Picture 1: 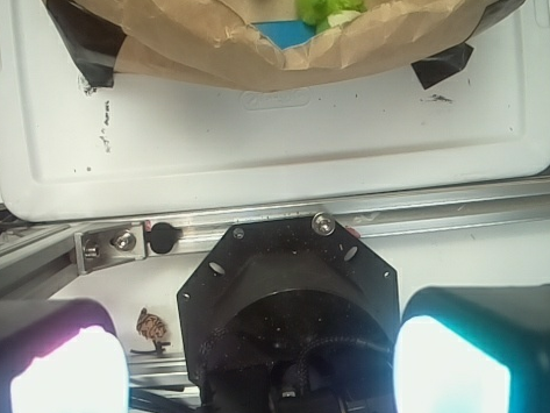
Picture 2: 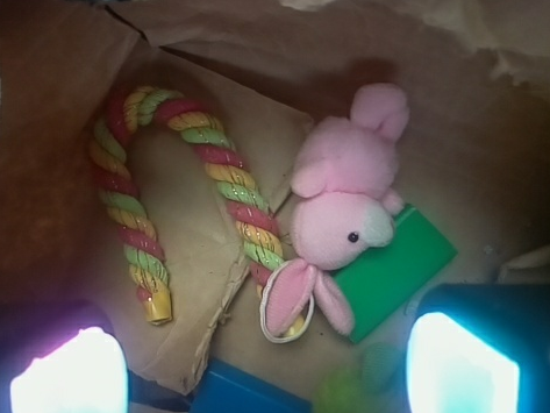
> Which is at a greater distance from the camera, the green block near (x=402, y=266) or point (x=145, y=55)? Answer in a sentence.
Point (x=145, y=55) is more distant.
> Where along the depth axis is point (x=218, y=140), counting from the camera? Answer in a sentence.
Point (x=218, y=140) sits about 181 mm away.
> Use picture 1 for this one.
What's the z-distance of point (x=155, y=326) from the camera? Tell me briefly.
Looks like 290 mm.
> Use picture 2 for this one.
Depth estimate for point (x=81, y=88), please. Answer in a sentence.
I'd say 164 mm.
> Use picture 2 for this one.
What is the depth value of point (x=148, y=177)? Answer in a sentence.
It's 197 mm away.
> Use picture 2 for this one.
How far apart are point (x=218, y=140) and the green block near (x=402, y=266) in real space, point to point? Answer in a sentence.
My estimate is 98 mm.
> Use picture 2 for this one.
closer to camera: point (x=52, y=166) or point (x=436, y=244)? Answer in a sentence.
Point (x=436, y=244) is in front.
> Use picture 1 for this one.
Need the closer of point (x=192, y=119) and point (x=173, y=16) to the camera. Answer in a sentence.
The nearer one is point (x=173, y=16).
